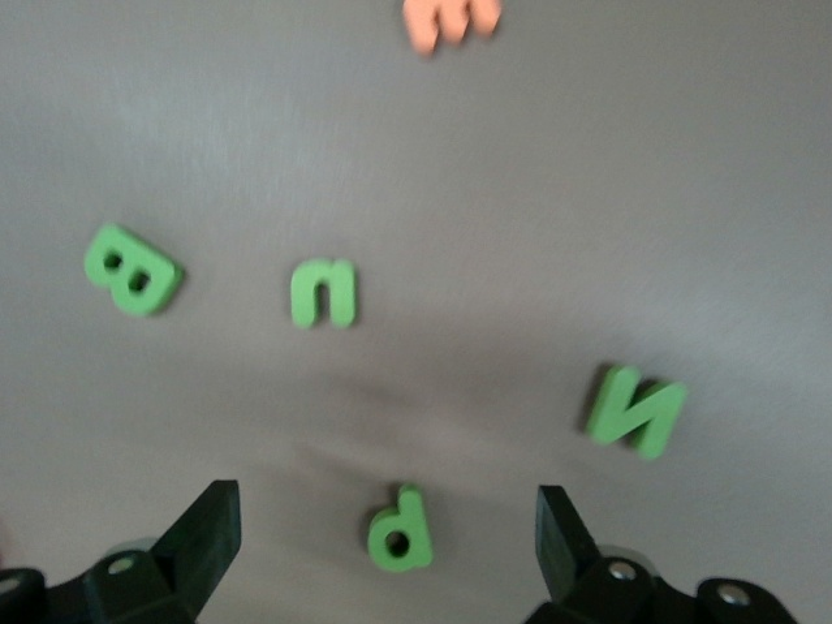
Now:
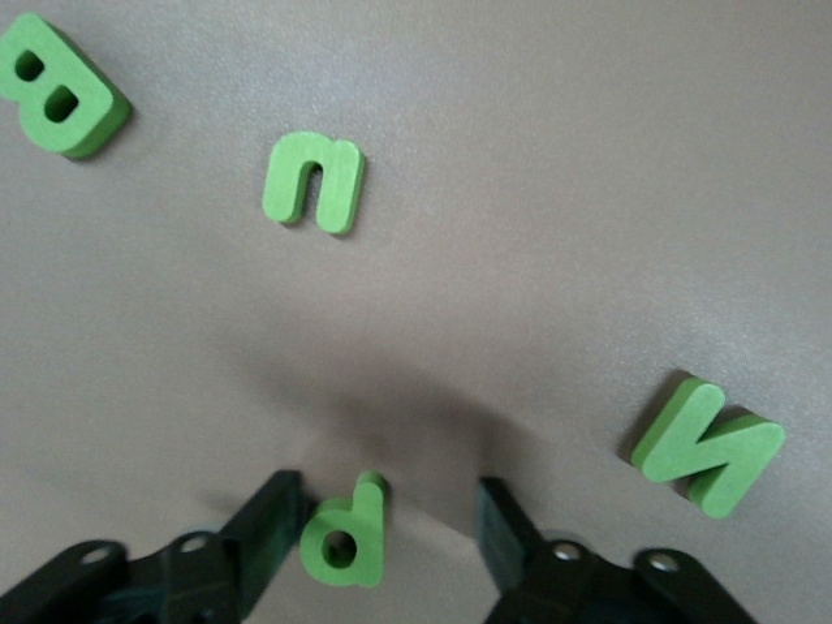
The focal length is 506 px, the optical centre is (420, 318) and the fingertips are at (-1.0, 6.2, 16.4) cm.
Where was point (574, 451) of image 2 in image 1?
[545, 436]
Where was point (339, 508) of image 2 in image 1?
[390, 514]
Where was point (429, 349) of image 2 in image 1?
[427, 389]
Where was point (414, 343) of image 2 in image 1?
[416, 387]
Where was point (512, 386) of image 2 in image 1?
[491, 400]
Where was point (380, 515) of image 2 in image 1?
[422, 514]
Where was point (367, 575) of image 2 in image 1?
[421, 559]
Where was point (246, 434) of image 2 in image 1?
[311, 478]
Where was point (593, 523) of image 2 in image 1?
[570, 484]
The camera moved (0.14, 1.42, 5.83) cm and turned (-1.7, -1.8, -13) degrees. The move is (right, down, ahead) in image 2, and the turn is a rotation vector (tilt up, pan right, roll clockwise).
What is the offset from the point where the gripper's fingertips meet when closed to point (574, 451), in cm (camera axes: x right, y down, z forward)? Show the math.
In image 1: (545, 436)
Lens distortion: small
With the camera's turn undone = (545, 436) rotated by (1.7, 1.8, 13) degrees = (533, 448)
Shift in x = 533 - 574 = -41 px
Pixels from centre = 533 - 420 = 113 px
Depth = (focal length * move right - pixels from centre * move ahead) / shift = (506 * 0.14 - 113 * 5.83) / (-41) = (70.84 - 658.79) / (-41) = -587.95 / (-41) = 14.3 cm
Right of the camera = (x - centre x) * depth / focal length = (574 - 420) * 14.3 / 506 = 4.4 cm
Down from the camera = (y - centre y) * depth / focal length = (451 - 318) * 14.3 / 506 = 3.8 cm
From the fingertips = (right, down, depth) - fingertips = (4.4, 3.8, 14.3) - (-1.0, 6.2, 16.4) = (5.4, -2.4, -2.1) cm
If I closed now, would that point be between the fingertips? no
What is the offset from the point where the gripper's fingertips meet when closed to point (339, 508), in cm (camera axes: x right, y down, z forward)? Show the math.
In image 1: (390, 514)
Lens distortion: small
With the camera's turn undone = (390, 514) rotated by (1.7, 1.8, 13) degrees = (365, 487)
Shift in x = 365 - 339 = 26 px
Pixels from centre = 365 - 420 = -55 px
Depth = (focal length * move right - pixels from centre * move ahead) / shift = (506 * 0.14 - (-55) * 5.83) / 26 = (70.84 - (-320.65)) / 26 = 391.49 / 26 = 15.1 cm
Right of the camera = (x - centre x) * depth / focal length = (339 - 420) * 15.1 / 506 = -2.4 cm
Down from the camera = (y - centre y) * depth / focal length = (508 - 318) * 15.1 / 506 = 5.7 cm
From the fingertips = (right, down, depth) - fingertips = (-2.4, 5.7, 15.1) - (-1.0, 6.2, 16.4) = (-1.4, -0.5, -1.3) cm
If I closed now, would that point be between the fingertips? yes
